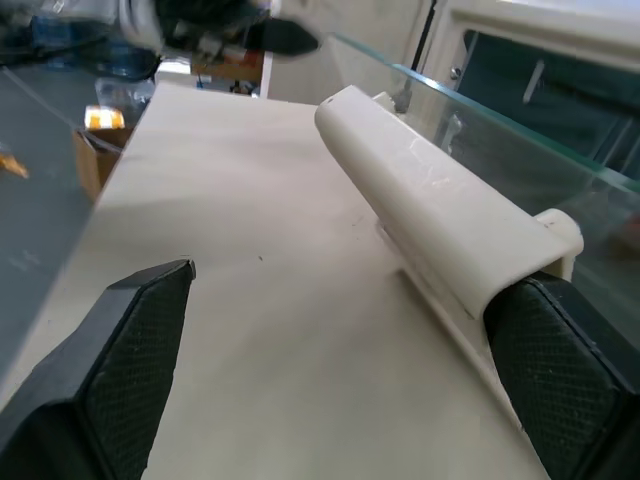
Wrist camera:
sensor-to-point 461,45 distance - 24.9 cm
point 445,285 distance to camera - 10.0 cm
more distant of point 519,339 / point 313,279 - Point 313,279
